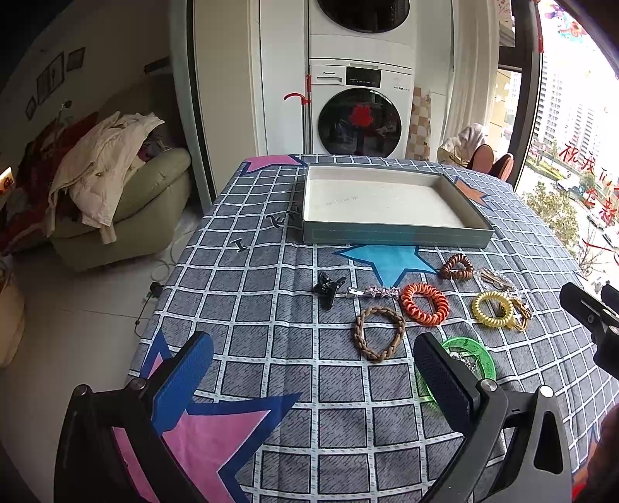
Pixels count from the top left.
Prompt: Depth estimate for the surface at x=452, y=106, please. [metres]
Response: 0.969 m.

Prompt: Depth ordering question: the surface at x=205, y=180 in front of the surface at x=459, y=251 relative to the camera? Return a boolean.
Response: False

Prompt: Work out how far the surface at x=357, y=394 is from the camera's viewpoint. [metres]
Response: 0.173 m.

